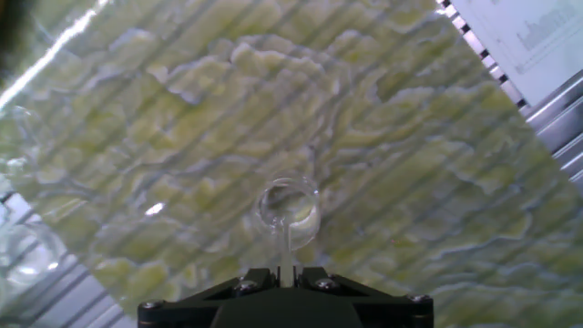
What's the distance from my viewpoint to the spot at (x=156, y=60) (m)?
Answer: 0.542 m
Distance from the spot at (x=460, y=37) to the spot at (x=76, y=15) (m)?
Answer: 0.493 m
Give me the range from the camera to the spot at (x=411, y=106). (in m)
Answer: 0.531 m
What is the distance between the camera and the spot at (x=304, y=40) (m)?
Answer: 0.525 m
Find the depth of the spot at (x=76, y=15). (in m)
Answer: 0.540 m
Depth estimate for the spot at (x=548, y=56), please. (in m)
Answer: 0.508 m
